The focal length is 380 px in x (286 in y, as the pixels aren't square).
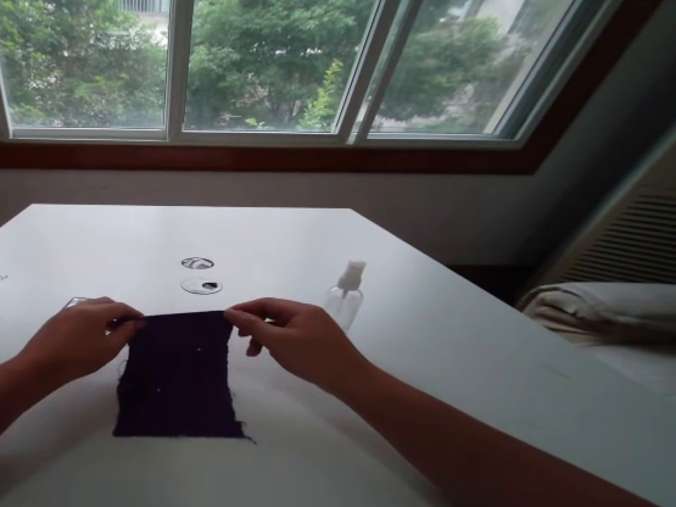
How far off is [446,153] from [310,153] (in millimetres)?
634

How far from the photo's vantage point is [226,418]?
34.3 centimetres

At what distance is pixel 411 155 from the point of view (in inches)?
81.97

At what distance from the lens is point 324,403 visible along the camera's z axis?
403mm

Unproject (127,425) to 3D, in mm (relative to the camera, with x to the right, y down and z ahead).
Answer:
(-172, 208, 292)

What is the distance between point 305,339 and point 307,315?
29 mm

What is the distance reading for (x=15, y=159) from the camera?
4.389 ft

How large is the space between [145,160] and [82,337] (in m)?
1.604

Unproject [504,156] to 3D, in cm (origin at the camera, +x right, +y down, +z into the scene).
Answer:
(65.3, -55.9, 232.1)

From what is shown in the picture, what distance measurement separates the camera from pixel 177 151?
155.5cm

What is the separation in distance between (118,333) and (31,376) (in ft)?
0.329

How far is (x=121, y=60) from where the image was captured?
6538 mm

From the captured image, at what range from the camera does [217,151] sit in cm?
162.8

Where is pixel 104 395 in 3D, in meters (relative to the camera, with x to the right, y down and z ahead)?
(-0.212, 0.189, 0.314)

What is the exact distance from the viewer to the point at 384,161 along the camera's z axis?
2071 mm

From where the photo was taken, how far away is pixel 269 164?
1.847 metres
